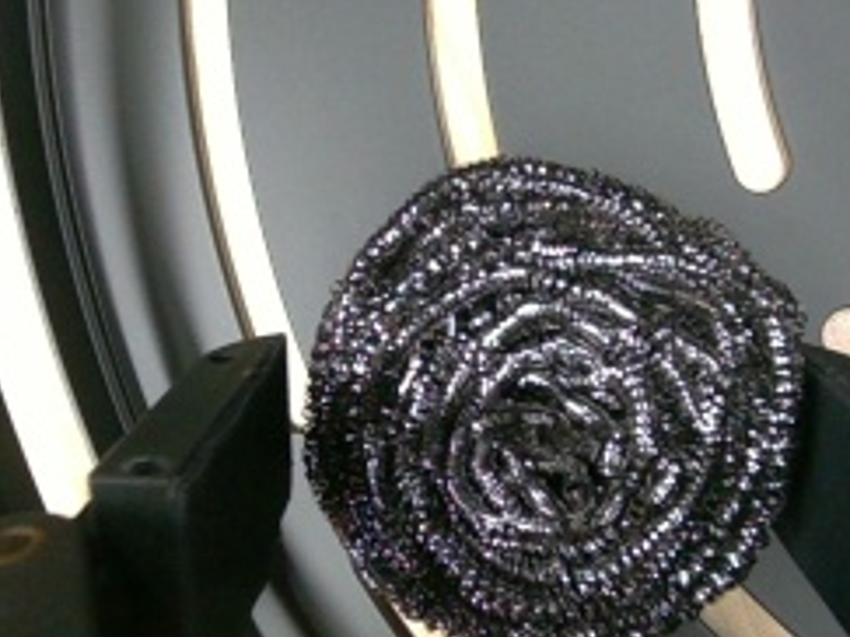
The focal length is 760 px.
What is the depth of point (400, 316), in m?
0.075
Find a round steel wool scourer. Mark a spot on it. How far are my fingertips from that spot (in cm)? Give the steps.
Where the fingertips would meet: pixel (510, 372), depth ≈ 11.2 cm
Round steel wool scourer: pixel (557, 390), depth ≈ 6.9 cm
Ahead = object depth − fingertip depth = 6.9 − 11.2 = -4.3 cm
Right of the fingertips ≈ 0.1 cm
Down from the fingertips ≈ -0.1 cm
Distance = √(ahead² + right² + down²) = √((-4.3)² + 0.1² + (-0.1)²) = 4.3 cm
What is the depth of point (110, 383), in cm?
13.3
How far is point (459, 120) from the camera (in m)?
0.120
